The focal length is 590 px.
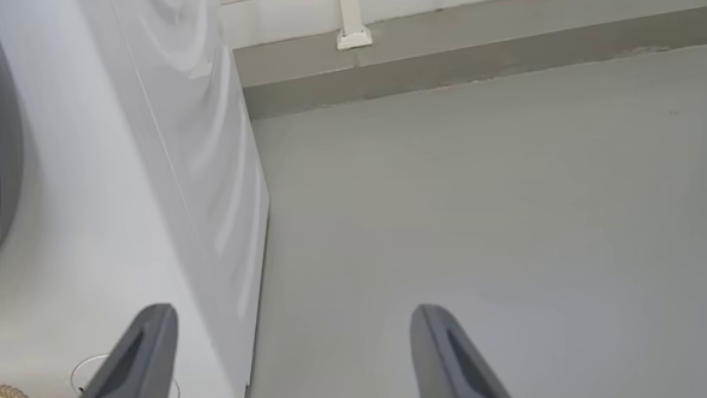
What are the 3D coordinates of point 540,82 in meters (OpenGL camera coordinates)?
(0.329, 0.206, -1.109)

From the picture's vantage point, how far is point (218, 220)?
57.7 cm

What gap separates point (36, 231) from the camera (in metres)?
0.432

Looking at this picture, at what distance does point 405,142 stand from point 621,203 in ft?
1.125

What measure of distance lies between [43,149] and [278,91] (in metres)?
0.744

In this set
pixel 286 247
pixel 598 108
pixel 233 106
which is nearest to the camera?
pixel 233 106

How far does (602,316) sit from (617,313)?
1.6cm

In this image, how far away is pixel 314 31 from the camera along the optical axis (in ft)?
4.014

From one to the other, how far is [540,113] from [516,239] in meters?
0.330

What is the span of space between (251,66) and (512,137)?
20.10 inches

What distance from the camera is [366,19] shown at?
1.255 m

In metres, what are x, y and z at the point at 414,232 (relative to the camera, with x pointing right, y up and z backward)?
(0.080, -0.046, -0.802)

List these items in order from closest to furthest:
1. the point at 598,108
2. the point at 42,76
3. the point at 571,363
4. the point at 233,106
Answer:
the point at 42,76
the point at 571,363
the point at 233,106
the point at 598,108

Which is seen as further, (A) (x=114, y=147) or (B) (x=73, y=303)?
(B) (x=73, y=303)

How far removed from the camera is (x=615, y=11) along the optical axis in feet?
3.680

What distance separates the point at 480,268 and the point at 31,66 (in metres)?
0.540

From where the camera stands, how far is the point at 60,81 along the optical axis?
14.47 inches

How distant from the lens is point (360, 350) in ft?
2.109

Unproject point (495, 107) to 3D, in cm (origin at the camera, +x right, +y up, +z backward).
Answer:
(24.0, 15.4, -105.2)

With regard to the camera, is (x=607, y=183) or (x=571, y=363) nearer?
(x=571, y=363)

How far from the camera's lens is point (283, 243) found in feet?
2.697

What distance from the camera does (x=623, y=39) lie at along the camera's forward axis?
110.3cm

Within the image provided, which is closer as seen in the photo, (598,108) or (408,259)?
(408,259)
